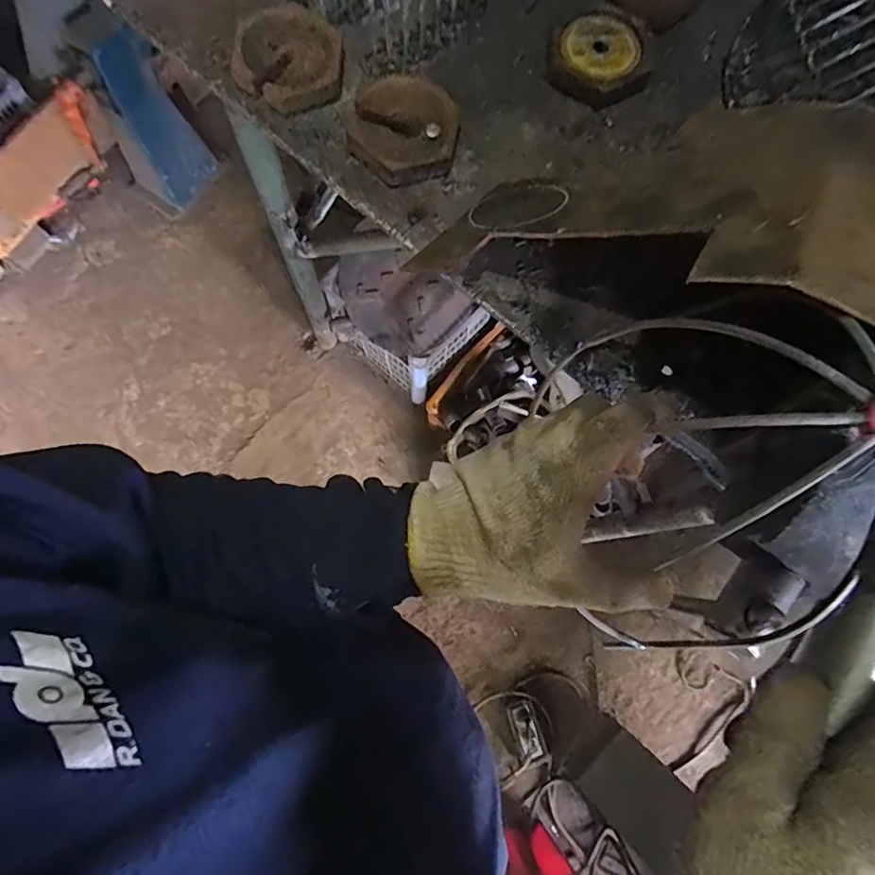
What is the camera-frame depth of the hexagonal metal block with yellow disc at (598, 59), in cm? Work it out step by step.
Opposite edges: (547, 72), (650, 72)
Real span parallel to the image plane ≈ 10.4 cm
Apparent span = 650 - 547 = 103 px
Focal length ≈ 530 px
Distance from the camera = focal length * real span / apparent span = 530 * 10.4 / 103 = 53.5 cm
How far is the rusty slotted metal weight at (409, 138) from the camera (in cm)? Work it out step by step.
Opposite edges: (346, 131), (459, 131)
Real span parallel to the image plane ≈ 10.8 cm
Apparent span = 459 - 346 = 113 px
Distance from the camera = focal length * real span / apparent span = 530 * 10.8 / 113 = 50.7 cm
